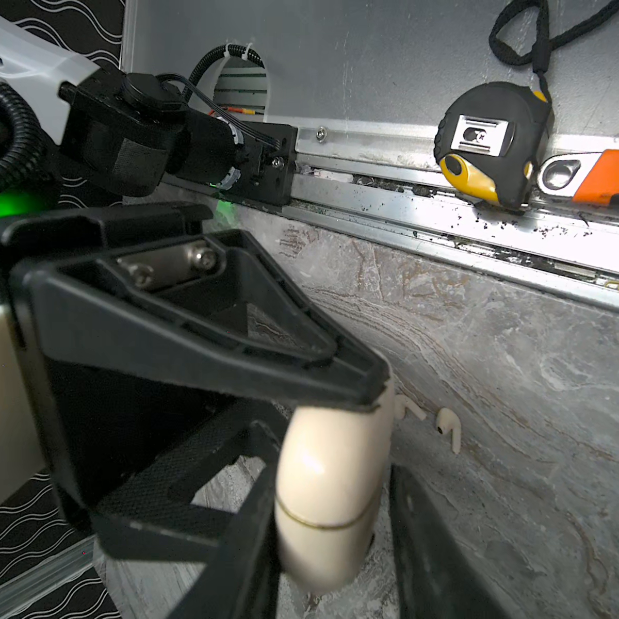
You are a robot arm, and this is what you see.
[request] How far is the marble table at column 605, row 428 from where the picture was taken? In millimeters, please.
[reply] 207 mm
[request] Length of the cream charging case (longest side)? In millimeters, please.
[reply] 38 mm
[request] Set the gripper width for the cream charging case: how wide is it? In millimeters, please.
[reply] 23 mm
[request] Please compute the straight-line distance between the cream charging case at column 331, row 498 and the marble table. In millimeters, please.
[reply] 215 mm
[request] What is the distance between the camera and the cream charging case? In millimeters, please.
[reply] 69 mm
[request] In this picture, how far from the camera is the tape measure? In millimeters, please.
[reply] 200 mm
